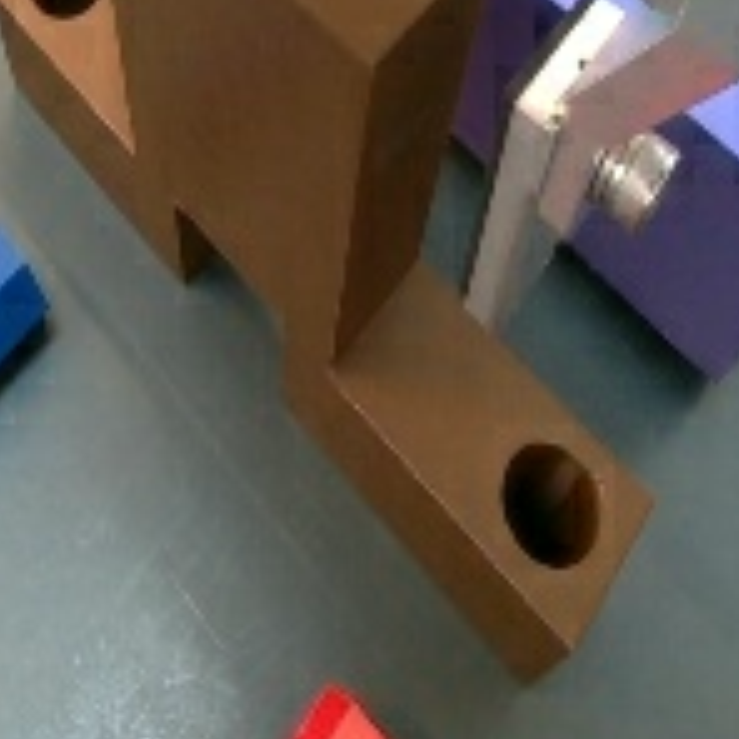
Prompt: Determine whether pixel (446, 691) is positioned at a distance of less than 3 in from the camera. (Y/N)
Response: N

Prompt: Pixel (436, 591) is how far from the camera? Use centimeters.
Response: 18.1

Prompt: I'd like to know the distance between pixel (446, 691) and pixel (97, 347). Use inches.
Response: 4.0

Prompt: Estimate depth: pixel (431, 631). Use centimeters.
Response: 17.8

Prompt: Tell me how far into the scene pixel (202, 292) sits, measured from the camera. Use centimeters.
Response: 19.7

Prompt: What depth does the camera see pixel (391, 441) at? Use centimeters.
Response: 15.9

